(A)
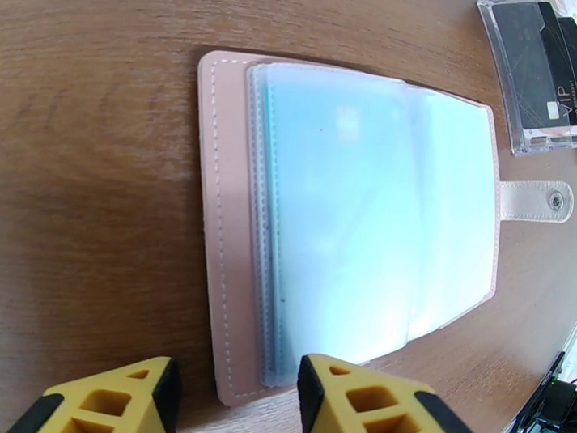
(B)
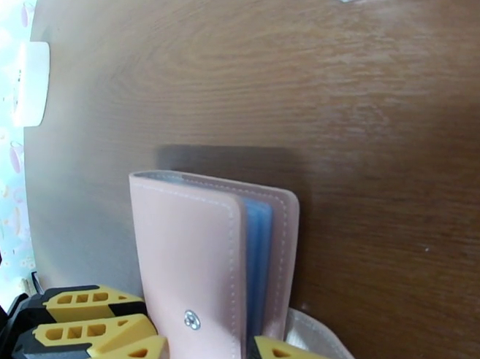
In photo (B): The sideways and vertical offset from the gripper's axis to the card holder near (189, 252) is 13 millimetres to the left and 15 millimetres up.
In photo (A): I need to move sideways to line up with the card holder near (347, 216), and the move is 29 millimetres to the right.
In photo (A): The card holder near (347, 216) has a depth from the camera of 100 millimetres.
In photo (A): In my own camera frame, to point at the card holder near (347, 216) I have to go up.
